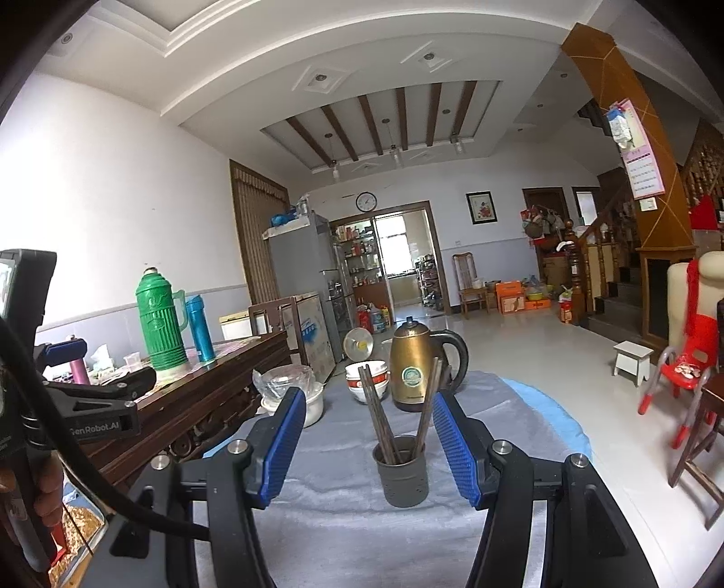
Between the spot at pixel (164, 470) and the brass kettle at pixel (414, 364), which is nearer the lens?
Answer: the spot at pixel (164, 470)
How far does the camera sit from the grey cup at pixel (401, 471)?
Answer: 36 centimeters
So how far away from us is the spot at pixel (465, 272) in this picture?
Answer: 454 centimeters
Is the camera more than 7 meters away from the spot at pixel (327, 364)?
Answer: no
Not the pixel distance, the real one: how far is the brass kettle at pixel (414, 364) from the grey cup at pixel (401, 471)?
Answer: 34 centimeters
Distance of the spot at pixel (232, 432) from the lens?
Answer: 75 centimeters
